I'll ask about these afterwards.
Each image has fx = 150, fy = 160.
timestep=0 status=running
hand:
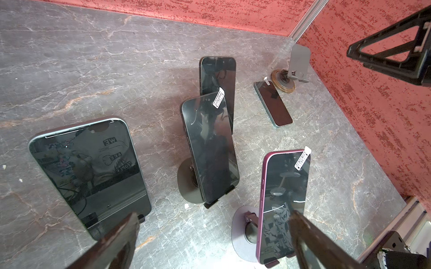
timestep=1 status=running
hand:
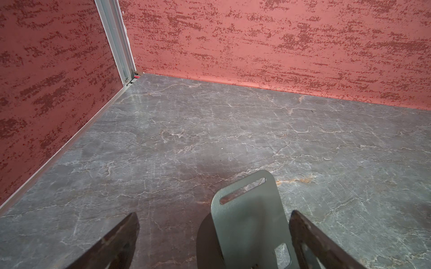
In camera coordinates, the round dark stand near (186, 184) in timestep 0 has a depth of 10.9 inches.
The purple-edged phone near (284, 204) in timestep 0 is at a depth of 7.8 inches.
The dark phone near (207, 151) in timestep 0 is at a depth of 8.4 inches.
